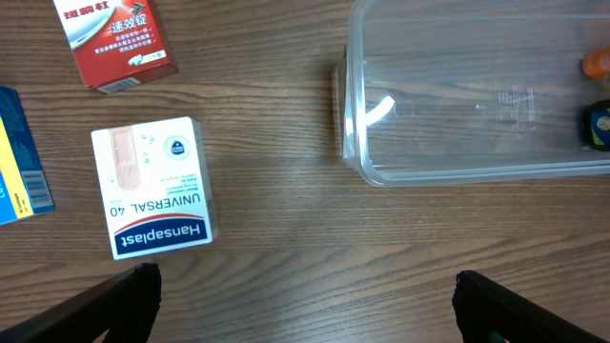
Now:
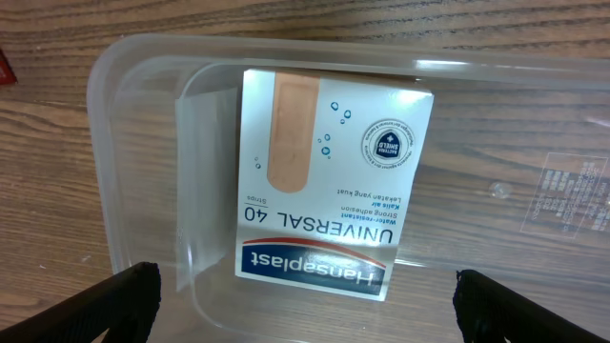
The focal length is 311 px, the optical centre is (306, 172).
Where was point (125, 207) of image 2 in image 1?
[246, 152]
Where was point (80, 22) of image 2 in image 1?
[230, 32]
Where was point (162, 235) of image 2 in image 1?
[273, 171]
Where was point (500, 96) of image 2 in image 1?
[458, 55]
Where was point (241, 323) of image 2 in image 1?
[333, 239]
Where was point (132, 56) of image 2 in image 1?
[261, 49]
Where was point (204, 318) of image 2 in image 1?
[303, 242]
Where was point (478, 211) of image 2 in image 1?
[465, 119]
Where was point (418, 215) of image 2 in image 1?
[435, 127]
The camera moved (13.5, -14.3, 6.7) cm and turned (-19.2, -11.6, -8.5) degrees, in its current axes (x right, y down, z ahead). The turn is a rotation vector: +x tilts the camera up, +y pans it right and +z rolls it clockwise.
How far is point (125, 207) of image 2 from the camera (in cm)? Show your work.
Same point in image 1: (246, 152)
Lens distortion: small
Without the rotation = (246, 152) rotated by (19.2, 11.6, 8.5) degrees = (320, 37)
Shift in x = 320 - 125 = 195 px
Pixels from centre = 320 - 306 = 14 px
Depth = (focal length × move right - pixels from centre × move ahead) / shift = (311 × 13.5 - 14 × 6.7) / 195 = (4198.5 - 93.8) / 195 = 4104.7 / 195 = 21.0 cm
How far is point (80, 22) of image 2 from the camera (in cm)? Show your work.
Same point in image 1: (230, 32)
Lens distortion: small
Without the rotation = (230, 32) rotated by (19.2, 11.6, 8.5) degrees = (319, -124)
Shift in x = 319 - 80 = 239 px
Pixels from centre = 319 - 306 = 13 px
Depth = (focal length × move right - pixels from centre × move ahead) / shift = (311 × 13.5 - 13 × 6.7) / 239 = (4198.5 - 87.1) / 239 = 4111.4 / 239 = 17.2 cm
